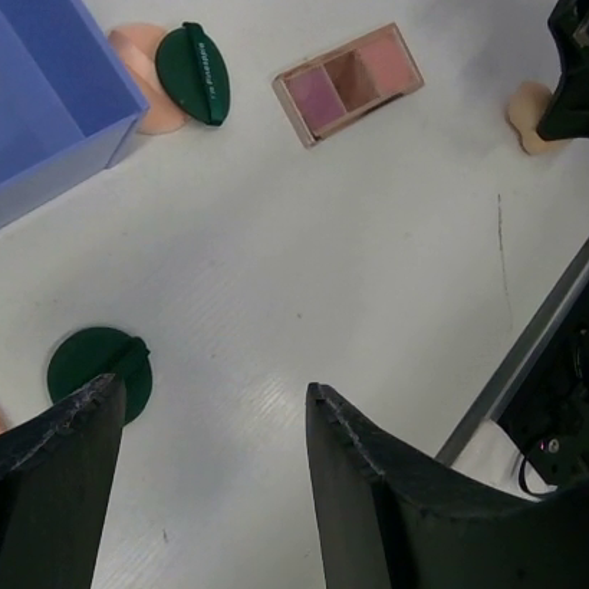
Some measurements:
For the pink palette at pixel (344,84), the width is 4.5 centimeters.
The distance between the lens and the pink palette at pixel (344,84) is 35.5 centimeters.
